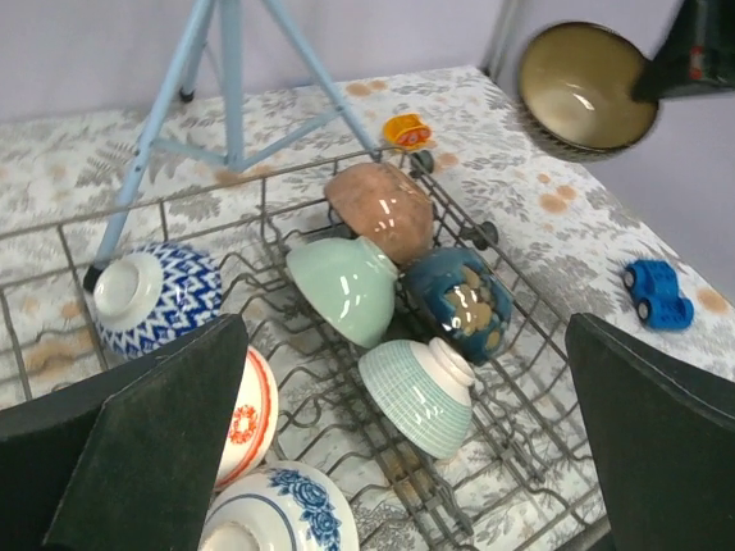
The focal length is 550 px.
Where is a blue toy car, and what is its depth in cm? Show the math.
Pixel: (651, 281)
Edges: (640, 261), (675, 329)
Size in pixels = √((675 − 640)² + (329 − 261)²) = 76 px
True size ≈ 9.0 cm
Distance from the camera = focal length × true size / size in pixels = 550 × 9.0 / 76 = 65.1 cm
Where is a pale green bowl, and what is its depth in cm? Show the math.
Pixel: (345, 274)
Edges: (311, 244), (390, 322)
Size in pixels = √((390 − 311)² + (322 − 244)²) = 111 px
True size ≈ 10.1 cm
Distance from the camera = focal length × true size / size in pixels = 550 × 10.1 / 111 = 50.0 cm
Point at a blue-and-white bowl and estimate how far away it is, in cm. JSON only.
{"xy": [160, 285], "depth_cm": 43.9}
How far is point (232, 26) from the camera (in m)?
0.521
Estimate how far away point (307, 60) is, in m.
0.559
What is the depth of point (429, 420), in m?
0.415
